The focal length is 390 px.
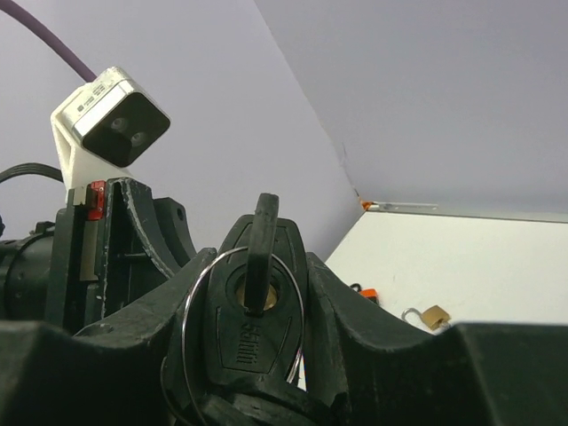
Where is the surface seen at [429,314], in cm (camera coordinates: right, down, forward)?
(23.5, 16.5, 63.8)

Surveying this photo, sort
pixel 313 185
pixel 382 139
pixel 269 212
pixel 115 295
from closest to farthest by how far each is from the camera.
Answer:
1. pixel 269 212
2. pixel 115 295
3. pixel 382 139
4. pixel 313 185

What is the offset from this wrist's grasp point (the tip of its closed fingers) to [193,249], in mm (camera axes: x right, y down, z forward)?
(-38, 2, 54)

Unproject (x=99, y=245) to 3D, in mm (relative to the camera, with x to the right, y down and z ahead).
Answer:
(-80, 14, 162)

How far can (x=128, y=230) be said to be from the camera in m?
0.172

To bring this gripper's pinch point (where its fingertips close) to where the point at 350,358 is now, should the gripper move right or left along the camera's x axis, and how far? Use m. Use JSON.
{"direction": "right", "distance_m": 0.022}

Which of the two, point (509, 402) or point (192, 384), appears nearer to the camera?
point (509, 402)

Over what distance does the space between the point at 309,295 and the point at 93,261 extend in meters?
0.102

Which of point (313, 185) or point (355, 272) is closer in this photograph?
point (355, 272)

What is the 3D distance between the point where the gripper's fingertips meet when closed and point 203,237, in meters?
0.629

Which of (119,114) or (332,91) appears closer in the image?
(119,114)

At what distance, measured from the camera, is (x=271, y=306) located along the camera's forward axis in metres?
0.106

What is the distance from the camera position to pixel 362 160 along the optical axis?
95.2cm

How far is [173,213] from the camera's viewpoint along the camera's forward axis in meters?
0.204

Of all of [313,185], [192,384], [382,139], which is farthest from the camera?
[313,185]

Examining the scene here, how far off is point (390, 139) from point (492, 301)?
1.292ft

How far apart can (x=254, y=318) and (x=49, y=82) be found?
63.4cm

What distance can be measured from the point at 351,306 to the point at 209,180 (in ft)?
2.282

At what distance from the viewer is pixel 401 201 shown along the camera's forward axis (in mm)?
964

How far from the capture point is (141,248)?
0.168 metres

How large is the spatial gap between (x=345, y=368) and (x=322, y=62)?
83.3 centimetres

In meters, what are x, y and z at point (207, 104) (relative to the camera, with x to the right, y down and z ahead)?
(-0.152, -0.214, 0.751)

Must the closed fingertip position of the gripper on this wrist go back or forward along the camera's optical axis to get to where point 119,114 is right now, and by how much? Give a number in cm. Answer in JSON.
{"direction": "forward", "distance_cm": 3.5}

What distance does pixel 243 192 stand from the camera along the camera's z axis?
0.816 meters

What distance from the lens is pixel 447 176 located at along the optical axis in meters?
0.827

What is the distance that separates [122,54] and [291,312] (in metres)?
0.673

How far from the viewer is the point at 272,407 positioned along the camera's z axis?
85 mm
